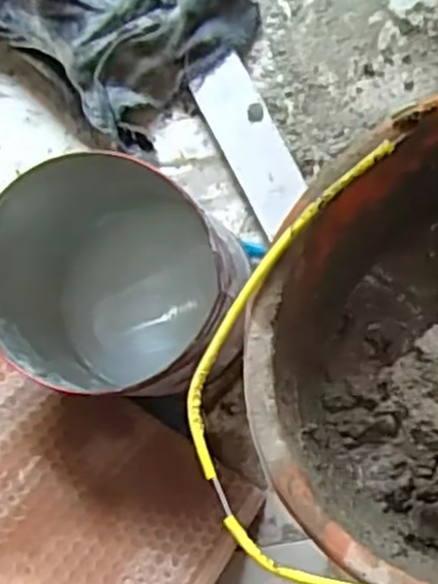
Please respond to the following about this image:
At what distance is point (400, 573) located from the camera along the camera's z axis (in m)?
0.359

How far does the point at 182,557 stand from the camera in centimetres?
50.8

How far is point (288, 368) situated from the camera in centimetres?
41.6

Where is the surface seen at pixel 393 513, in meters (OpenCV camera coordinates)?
(0.104, 0.132, 0.444)

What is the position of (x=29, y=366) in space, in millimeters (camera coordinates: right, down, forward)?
(-117, 47, 483)

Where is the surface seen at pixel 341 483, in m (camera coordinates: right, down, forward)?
(0.070, 0.110, 0.431)

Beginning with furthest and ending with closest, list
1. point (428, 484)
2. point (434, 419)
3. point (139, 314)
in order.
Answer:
point (139, 314)
point (428, 484)
point (434, 419)

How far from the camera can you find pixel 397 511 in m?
0.443

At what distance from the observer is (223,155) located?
2.022 ft

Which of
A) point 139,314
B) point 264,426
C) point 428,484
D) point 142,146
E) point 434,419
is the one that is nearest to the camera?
point 434,419

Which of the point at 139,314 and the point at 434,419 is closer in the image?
the point at 434,419

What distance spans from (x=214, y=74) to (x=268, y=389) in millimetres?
314

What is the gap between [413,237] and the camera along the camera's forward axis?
1.652ft

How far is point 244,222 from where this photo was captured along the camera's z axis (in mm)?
611

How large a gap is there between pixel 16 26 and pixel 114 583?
446mm

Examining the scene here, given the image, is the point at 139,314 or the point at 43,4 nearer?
the point at 139,314

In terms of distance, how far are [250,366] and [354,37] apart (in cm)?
34.1

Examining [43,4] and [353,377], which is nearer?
[353,377]

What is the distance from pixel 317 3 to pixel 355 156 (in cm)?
28.2

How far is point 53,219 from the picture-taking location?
521 mm

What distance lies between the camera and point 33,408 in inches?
21.40

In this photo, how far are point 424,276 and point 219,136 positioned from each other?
207mm

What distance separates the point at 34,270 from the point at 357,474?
252 millimetres
